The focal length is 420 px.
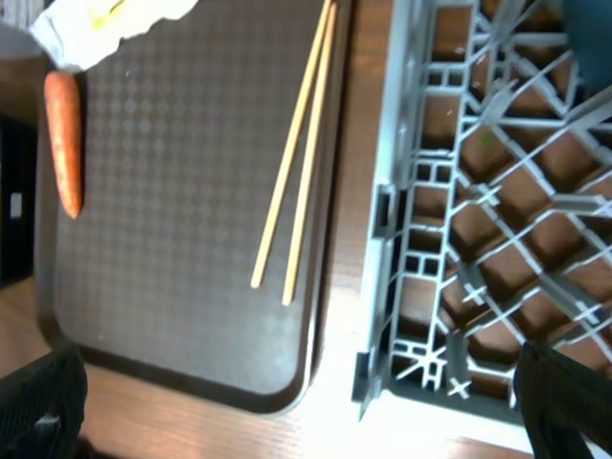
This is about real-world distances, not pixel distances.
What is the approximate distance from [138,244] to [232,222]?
10.4 cm

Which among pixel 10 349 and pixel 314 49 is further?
pixel 10 349

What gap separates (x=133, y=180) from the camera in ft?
1.278

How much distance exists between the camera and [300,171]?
0.337 meters

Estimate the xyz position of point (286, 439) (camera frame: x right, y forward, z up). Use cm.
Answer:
(-1.7, 36.4, -18.5)

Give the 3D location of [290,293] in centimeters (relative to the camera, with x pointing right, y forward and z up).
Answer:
(-1.3, 34.4, -5.3)

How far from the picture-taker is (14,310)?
0.457 m

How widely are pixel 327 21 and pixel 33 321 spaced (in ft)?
1.409

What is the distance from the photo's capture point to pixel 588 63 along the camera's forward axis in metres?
0.226

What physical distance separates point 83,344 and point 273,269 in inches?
9.16

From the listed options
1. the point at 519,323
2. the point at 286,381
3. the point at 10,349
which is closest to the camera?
the point at 519,323

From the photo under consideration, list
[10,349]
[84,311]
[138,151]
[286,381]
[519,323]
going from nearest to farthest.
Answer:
[519,323], [286,381], [138,151], [84,311], [10,349]

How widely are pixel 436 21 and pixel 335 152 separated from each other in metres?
0.118

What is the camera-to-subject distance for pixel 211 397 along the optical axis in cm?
37.5

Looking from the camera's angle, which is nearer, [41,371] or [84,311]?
[41,371]

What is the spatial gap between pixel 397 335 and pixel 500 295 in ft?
0.263

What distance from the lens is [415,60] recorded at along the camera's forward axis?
24.1 cm

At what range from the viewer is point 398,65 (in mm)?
216

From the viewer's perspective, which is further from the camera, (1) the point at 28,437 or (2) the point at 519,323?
(2) the point at 519,323

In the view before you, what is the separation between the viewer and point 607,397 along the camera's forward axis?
49 mm

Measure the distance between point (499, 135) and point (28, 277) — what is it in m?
0.475

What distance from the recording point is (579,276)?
0.281 metres

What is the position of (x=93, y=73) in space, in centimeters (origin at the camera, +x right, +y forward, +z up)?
(-20.4, 39.3, 15.0)
